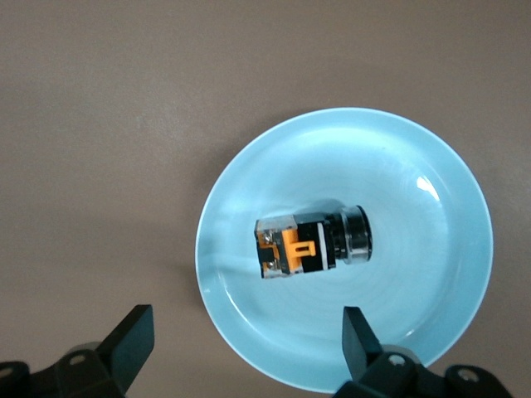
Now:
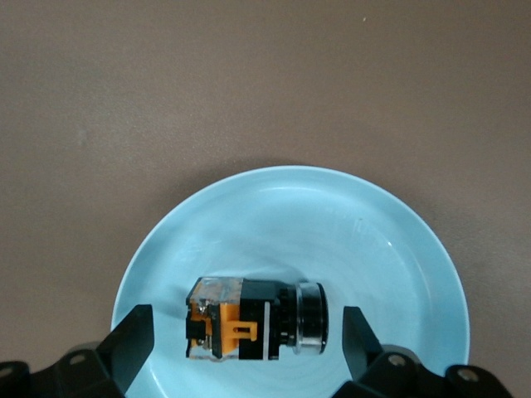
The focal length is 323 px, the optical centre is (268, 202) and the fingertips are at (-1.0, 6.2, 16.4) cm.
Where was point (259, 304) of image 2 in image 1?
[313, 226]
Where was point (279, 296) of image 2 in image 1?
[327, 219]
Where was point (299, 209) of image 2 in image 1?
[331, 148]
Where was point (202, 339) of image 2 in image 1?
[272, 262]
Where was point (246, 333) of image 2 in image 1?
[306, 251]
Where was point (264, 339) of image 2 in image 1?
[322, 252]
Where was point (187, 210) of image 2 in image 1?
[238, 166]
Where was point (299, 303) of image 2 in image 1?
[345, 223]
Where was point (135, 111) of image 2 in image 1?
[178, 91]
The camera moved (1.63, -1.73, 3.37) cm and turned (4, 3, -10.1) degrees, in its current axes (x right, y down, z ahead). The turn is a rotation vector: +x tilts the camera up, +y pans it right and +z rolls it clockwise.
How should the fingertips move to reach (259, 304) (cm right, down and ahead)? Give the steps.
Same point in image 1: (313, 226)
Lens distortion: small
Without the rotation = (313, 226) rotated by (-4, -3, 10.1) degrees = (289, 255)
Disparity in y = 255 - 304 = -49 px
Pixels from centre = 255 - 202 = 53 px
Depth = (focal length · move down - pixels from centre · move ahead) / disparity = (323 · (-1.73) - 53 · 3.37) / (-49) = (-558.79 - 178.61) / (-49) = -737.4 / (-49) = 15.0 cm
Right of the camera = (x - centre x) · depth / focal length = (259 - 268) · 15.0 / 323 = -0.4 cm
Down from the camera = (y - centre y) · depth / focal length = (304 - 202) · 15.0 / 323 = 4.7 cm
From the fingertips = (right, down, depth) - fingertips = (-0.4, 4.7, 15.0) - (-1.0, 6.2, 16.4) = (0.6, -1.5, -1.4) cm
Is that point where the fingertips would close? maybe
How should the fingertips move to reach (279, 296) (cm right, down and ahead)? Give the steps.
Same point in image 1: (327, 219)
Lens distortion: small
Without the rotation = (327, 219) rotated by (-4, -3, 10.1) degrees = (304, 250)
Disparity in y = 250 - 296 = -46 px
Pixels from centre = 250 - 202 = 48 px
Depth = (focal length · move down - pixels from centre · move ahead) / disparity = (323 · (-1.73) - 48 · 3.37) / (-46) = (-558.79 - 161.76) / (-46) = -720.55 / (-46) = 15.7 cm
Right of the camera = (x - centre x) · depth / focal length = (279 - 268) · 15.7 / 323 = 0.5 cm
Down from the camera = (y - centre y) · depth / focal length = (296 - 202) · 15.7 / 323 = 4.6 cm
From the fingertips = (right, down, depth) - fingertips = (0.5, 4.6, 15.7) - (-1.0, 6.2, 16.4) = (1.5, -1.6, -0.7) cm
Is that point where the fingertips would close? maybe
